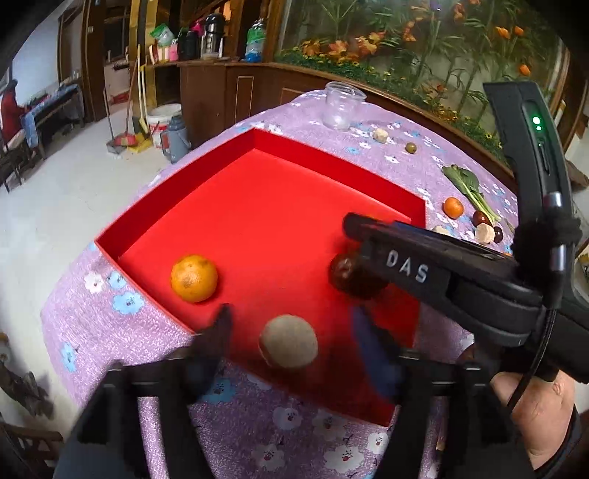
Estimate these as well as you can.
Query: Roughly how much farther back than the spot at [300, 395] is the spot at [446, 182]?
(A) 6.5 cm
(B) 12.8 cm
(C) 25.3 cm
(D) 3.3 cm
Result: C
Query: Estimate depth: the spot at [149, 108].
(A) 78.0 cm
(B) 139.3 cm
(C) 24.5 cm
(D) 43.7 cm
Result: B
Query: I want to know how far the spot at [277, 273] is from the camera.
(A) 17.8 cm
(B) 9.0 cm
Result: A
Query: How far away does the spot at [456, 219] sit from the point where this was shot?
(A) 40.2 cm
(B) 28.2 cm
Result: B
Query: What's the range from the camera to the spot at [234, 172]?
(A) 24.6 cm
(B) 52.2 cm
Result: A
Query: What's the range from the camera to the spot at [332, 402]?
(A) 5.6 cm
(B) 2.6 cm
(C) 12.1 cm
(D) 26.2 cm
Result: C
